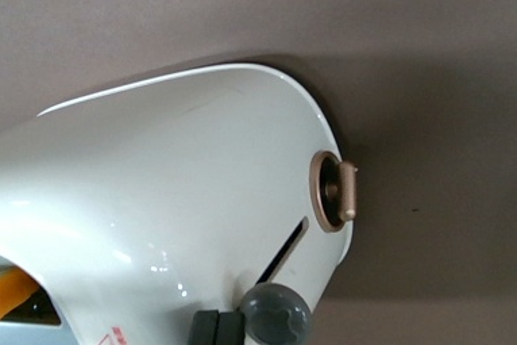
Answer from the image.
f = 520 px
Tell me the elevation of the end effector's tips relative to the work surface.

about 153 mm

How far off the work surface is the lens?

about 258 mm

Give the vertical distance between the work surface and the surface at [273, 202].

about 91 mm

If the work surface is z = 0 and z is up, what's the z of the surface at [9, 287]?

about 155 mm

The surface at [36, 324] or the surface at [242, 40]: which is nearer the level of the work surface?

the surface at [242, 40]

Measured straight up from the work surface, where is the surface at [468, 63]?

about 0 mm

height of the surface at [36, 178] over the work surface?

about 146 mm

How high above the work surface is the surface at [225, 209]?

about 117 mm

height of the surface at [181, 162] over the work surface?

about 115 mm

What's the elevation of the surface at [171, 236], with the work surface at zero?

about 143 mm

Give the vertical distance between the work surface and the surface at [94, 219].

about 153 mm

